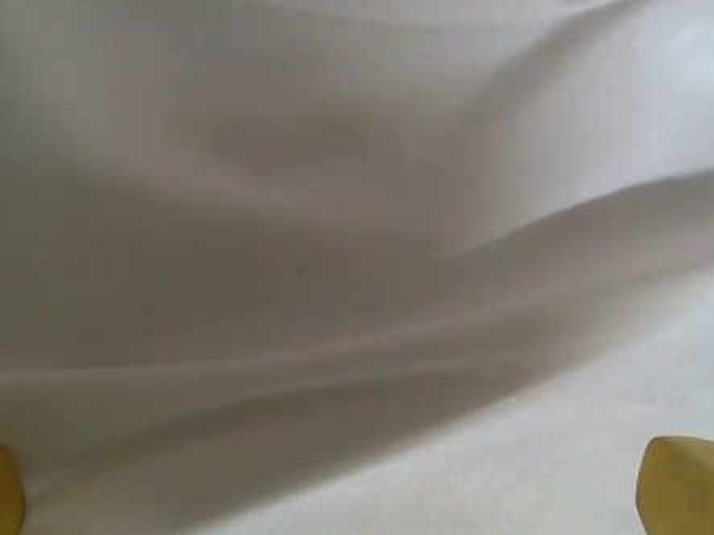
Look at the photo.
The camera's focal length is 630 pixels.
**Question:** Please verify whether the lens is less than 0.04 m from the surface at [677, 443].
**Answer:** No

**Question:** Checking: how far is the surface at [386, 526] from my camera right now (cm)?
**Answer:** 11.4

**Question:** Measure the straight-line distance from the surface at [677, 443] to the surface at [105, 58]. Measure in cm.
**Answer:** 10.3

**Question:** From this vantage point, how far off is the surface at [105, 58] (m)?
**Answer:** 0.097

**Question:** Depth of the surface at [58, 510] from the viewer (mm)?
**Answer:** 95

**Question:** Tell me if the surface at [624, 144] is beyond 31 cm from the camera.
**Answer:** No

